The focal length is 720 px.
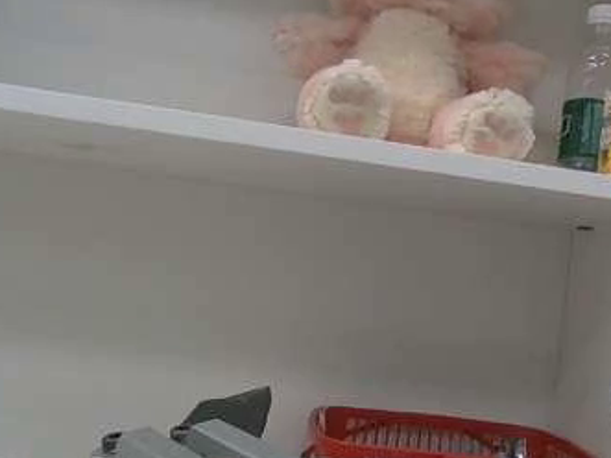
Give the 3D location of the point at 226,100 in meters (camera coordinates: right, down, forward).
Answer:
(-0.080, -0.132, 0.768)

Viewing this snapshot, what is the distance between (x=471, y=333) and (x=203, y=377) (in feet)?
0.913

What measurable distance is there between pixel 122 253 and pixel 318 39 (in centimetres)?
29.8

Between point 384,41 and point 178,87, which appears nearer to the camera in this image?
point 384,41

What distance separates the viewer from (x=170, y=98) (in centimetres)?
77.0

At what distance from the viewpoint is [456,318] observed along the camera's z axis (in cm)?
75.0

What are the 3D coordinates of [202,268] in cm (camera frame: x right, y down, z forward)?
(-10.3, 4.1, 75.8)

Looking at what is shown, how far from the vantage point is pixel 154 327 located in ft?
2.476

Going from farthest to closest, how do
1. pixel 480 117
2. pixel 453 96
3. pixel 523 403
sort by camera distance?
pixel 523 403 > pixel 453 96 > pixel 480 117

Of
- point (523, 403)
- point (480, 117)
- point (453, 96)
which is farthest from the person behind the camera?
point (523, 403)

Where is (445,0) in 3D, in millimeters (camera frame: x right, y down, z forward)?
(128, -208, 651)

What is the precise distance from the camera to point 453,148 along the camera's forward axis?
55.4 centimetres

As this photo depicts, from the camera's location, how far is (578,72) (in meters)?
0.635

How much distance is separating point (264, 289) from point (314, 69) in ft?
0.772

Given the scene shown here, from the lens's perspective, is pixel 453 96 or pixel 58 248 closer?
pixel 453 96

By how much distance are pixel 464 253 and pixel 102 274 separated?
0.369m

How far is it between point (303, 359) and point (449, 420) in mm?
162

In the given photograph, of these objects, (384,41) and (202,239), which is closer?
(384,41)

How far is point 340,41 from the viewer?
2.127 ft

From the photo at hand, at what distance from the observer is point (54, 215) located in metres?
0.765

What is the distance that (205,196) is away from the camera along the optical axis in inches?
30.05

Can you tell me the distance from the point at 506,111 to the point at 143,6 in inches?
16.54

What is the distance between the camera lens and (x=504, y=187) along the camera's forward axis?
1.777ft
